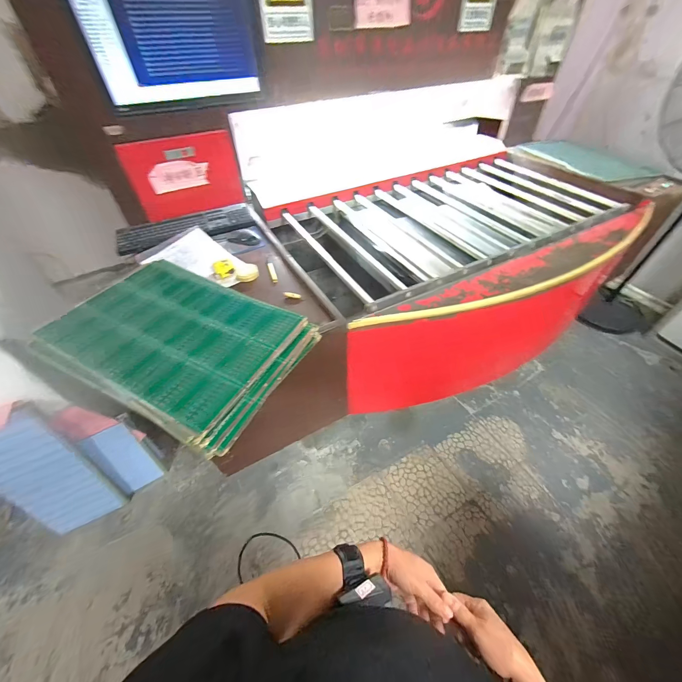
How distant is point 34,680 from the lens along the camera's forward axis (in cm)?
99.3

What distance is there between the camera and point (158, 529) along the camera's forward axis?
1.271 m

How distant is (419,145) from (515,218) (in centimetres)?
92.3

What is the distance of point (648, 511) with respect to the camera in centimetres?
131.2

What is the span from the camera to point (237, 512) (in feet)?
4.304

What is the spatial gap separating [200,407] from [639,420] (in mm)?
2168

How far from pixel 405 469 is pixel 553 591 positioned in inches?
26.13

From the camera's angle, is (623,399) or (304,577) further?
(623,399)

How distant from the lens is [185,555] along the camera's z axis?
122.4 cm

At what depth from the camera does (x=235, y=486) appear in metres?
1.365

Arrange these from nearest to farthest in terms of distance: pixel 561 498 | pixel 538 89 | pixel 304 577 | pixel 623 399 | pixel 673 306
pixel 304 577 < pixel 561 498 < pixel 538 89 < pixel 623 399 < pixel 673 306

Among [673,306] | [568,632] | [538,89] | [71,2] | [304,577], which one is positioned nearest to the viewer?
[304,577]

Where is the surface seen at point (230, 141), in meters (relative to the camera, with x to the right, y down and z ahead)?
(-0.376, -0.680, 1.046)

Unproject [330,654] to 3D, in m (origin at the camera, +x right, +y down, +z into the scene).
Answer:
(-0.007, 0.229, 0.224)

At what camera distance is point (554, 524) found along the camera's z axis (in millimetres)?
1292

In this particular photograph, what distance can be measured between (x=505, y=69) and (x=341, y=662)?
193.1 cm

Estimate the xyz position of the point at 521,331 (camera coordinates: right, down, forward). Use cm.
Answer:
(95.7, -5.2, 163.2)

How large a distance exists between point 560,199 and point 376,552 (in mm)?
1408

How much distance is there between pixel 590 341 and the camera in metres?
1.878

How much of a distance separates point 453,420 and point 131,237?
5.212 ft

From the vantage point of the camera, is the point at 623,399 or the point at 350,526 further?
the point at 623,399

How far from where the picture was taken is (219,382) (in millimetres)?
565
